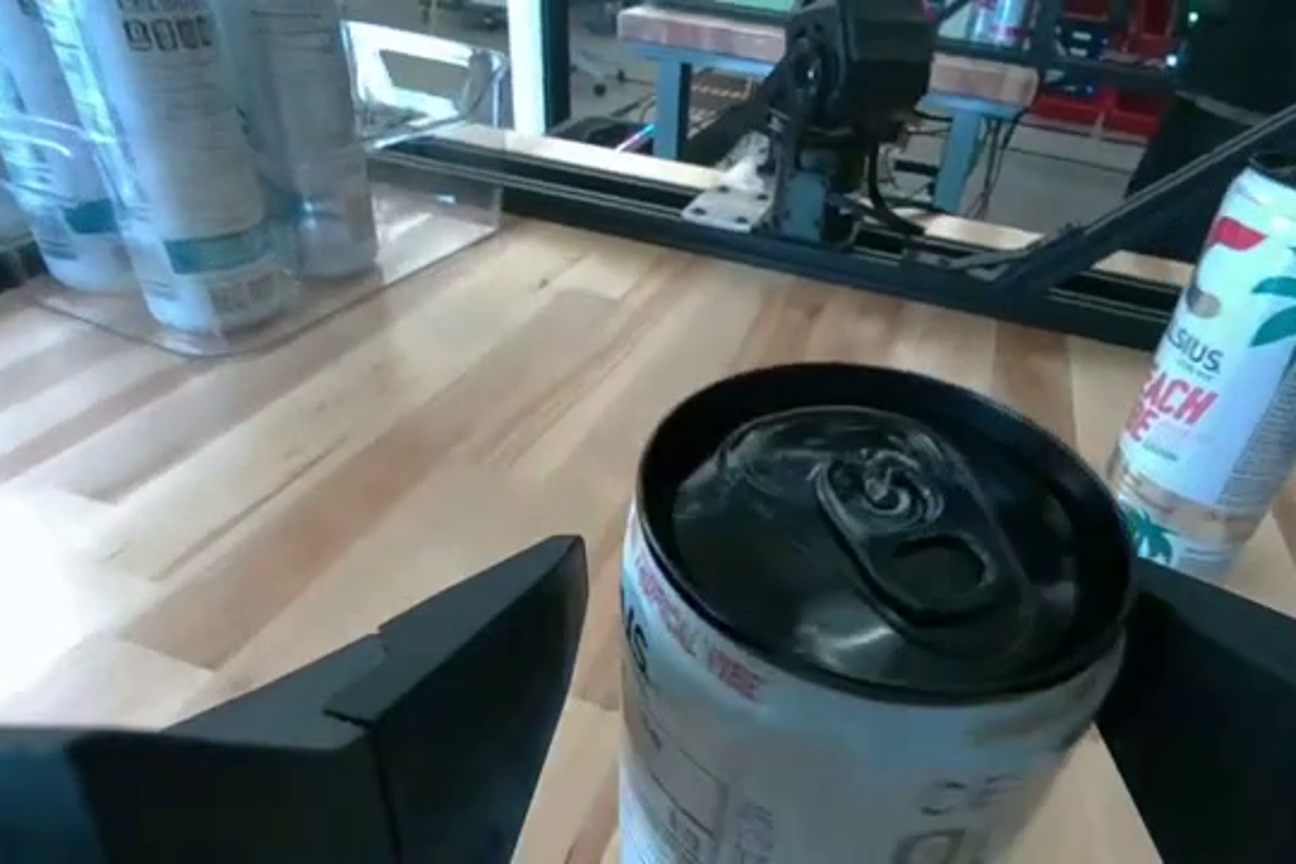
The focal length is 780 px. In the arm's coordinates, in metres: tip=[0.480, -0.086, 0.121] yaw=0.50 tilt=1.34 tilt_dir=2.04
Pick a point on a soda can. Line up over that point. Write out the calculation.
Soda can: pixel (138, 49)
Spot straight below the gripper: (830, 574)
Error right in the picture ~ -0.261 m
Error up in the picture ~ 0.259 m
Picture right, in the arm's axes = (cos(yaw), sin(yaw)) = (cos(0.50), sin(0.50)) = (0.878, 0.479)
Picture up, in the arm's axes = (-sin(yaw), cos(yaw)) = (-0.479, 0.878)
Move = error right * picture right + error up * picture up = -0.261 * (0.878, 0.479) + 0.259 * (-0.479, 0.878) = (-0.353, 0.102) m
New position = tip + move = (0.480, -0.086) + (-0.353, 0.102) = (0.127, 0.016) m
Length of the move = sqrt((-0.353)**2 + 0.102**2) = 0.367 m
Already lined up (within 0.02 m)? 0.367 >= 0.02, so no
